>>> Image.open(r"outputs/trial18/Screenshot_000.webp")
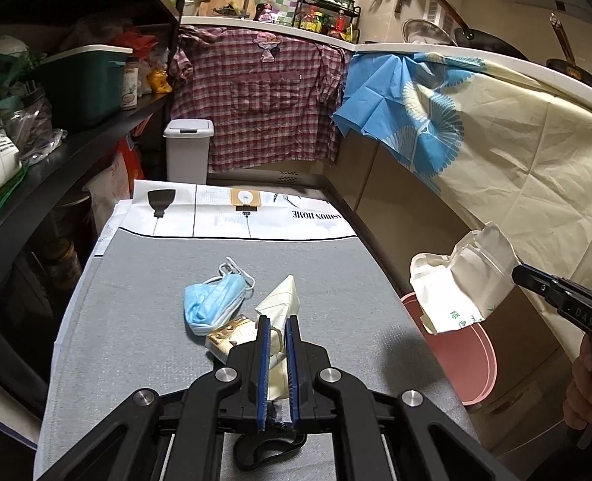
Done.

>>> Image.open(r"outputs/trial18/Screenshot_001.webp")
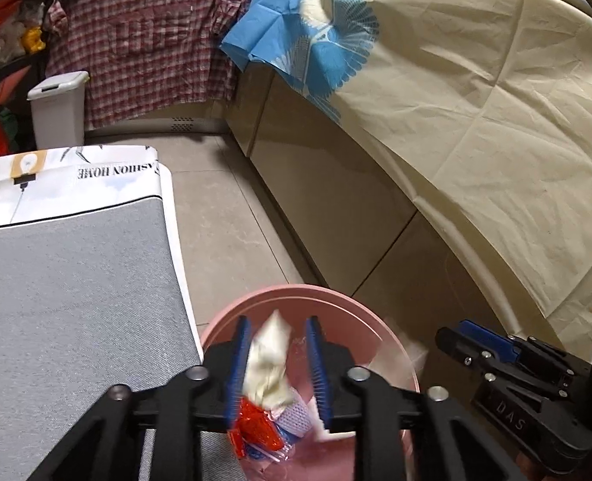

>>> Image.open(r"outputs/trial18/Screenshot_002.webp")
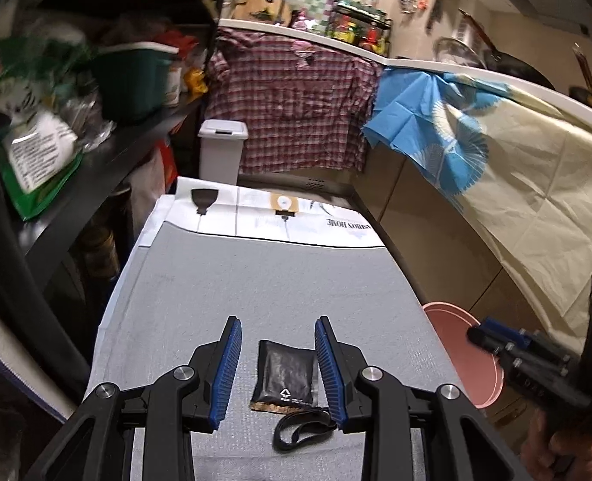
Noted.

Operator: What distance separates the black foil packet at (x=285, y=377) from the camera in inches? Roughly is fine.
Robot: 10 in.
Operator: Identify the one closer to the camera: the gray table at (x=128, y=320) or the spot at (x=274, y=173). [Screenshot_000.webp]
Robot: The gray table at (x=128, y=320).
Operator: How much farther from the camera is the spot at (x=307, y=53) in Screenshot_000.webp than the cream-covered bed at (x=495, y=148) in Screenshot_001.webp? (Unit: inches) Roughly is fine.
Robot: 31 in.
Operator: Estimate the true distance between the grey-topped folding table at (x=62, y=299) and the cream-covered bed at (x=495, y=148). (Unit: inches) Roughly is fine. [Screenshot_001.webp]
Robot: 17 in.
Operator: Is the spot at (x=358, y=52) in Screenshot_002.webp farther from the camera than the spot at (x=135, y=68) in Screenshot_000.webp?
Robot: Yes.
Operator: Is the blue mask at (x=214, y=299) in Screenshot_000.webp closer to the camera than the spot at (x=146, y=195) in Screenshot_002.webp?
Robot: Yes.
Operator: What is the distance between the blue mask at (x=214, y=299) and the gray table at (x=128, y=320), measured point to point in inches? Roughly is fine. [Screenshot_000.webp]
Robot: 4 in.
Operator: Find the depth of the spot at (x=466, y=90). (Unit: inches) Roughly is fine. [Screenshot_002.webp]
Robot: 23 in.
